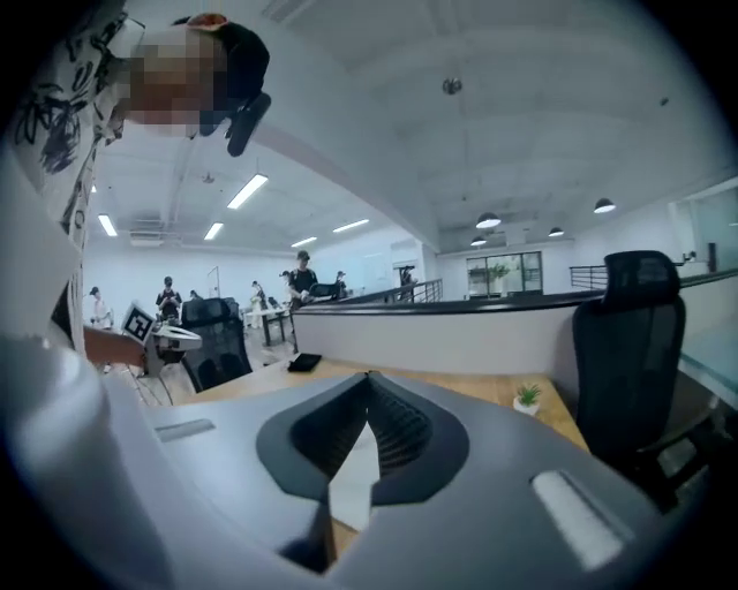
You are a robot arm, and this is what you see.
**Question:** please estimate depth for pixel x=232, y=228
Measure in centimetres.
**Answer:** 464.7 centimetres.

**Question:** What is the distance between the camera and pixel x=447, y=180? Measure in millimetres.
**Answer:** 3601 millimetres.

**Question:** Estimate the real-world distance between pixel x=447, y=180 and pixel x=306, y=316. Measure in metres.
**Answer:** 4.447 metres.

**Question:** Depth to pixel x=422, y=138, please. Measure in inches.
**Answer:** 95.0 inches.

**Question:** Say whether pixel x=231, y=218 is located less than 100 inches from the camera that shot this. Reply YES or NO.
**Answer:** NO.

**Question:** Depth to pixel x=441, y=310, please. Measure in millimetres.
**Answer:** 625 millimetres.

